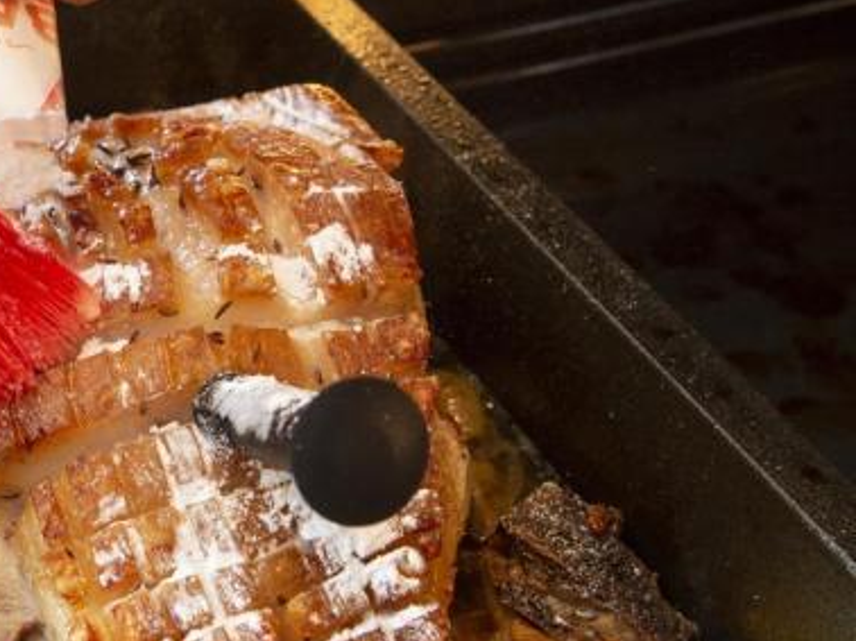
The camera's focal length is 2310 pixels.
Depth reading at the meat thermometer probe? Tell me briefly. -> Somewhere near 50.3 cm.
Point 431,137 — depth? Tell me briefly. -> I'd estimate 73.5 cm.
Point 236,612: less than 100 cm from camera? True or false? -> True
